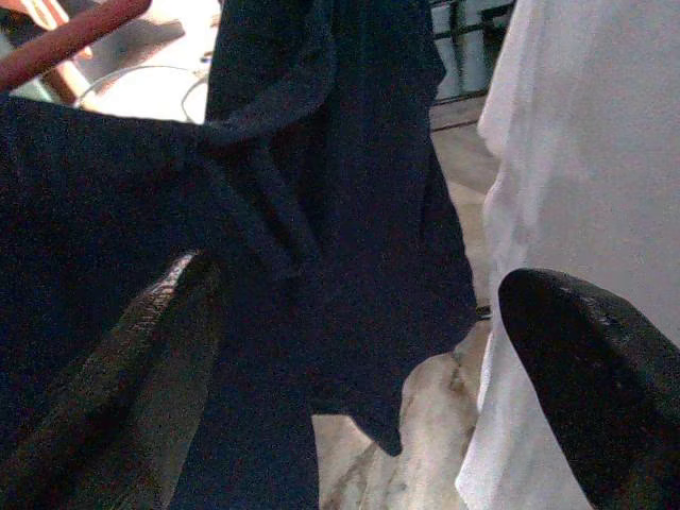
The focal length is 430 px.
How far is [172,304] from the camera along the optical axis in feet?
0.238

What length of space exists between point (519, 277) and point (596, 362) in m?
0.030

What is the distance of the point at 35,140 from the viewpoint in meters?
0.094

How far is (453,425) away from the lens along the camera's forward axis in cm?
72.8

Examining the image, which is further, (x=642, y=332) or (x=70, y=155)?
(x=70, y=155)

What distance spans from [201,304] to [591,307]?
7.1 centimetres

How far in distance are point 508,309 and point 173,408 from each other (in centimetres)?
7.6

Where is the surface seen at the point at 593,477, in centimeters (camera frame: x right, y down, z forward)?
(4.2, 3.7, 7.0)

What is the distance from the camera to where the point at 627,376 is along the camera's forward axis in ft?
0.202

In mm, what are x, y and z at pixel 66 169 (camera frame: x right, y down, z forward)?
(-63, -19, 98)

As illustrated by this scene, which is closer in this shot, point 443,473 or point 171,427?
point 171,427

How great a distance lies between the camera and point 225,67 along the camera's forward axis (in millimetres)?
178

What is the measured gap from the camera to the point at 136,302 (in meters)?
0.072

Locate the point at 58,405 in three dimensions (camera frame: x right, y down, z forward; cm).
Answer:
(-3.8, 2.0, 5.7)

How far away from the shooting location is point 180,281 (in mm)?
79

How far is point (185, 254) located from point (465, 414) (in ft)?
2.456

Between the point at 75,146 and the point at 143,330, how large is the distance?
0.182 feet

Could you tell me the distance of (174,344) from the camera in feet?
0.234

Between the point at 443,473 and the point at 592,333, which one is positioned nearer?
the point at 592,333

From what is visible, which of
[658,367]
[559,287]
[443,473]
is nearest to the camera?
[658,367]

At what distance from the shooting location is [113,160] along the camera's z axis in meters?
0.102

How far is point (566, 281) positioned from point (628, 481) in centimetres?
3.4

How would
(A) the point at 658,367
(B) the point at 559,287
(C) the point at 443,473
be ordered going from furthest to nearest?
(C) the point at 443,473, (B) the point at 559,287, (A) the point at 658,367
